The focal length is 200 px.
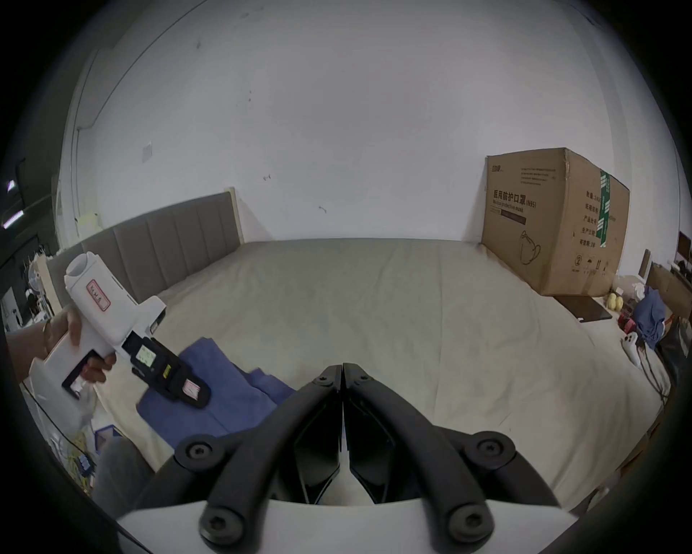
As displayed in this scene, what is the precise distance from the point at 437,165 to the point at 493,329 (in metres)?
0.877

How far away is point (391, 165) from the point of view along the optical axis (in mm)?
945

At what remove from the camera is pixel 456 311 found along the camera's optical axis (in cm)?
46.8

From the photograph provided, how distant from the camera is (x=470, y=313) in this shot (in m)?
0.455

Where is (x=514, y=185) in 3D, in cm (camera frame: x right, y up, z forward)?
(71.3, 39.2, 61.7)

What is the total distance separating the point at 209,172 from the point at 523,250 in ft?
5.995

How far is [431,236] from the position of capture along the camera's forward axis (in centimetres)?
107.0

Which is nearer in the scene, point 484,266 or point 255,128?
point 484,266

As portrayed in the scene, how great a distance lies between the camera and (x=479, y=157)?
0.818m

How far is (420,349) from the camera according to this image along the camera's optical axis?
373 millimetres

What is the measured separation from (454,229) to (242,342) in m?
1.124

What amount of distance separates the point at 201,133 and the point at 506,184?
186.0cm

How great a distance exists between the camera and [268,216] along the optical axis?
1.187m

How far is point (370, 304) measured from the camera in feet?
1.731

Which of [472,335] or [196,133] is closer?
[472,335]

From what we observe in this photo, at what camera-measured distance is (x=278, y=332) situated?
0.446 metres

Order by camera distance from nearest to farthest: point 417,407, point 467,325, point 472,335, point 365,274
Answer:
point 417,407 → point 472,335 → point 467,325 → point 365,274

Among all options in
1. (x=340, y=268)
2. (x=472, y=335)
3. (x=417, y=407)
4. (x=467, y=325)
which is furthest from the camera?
(x=340, y=268)

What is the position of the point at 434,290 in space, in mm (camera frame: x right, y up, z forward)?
(262, -37, 570)

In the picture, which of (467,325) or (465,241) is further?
(465,241)

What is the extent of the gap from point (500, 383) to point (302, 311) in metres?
0.473

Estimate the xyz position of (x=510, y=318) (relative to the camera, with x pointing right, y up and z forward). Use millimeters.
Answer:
(429, -106, 416)

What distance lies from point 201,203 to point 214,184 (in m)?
0.387
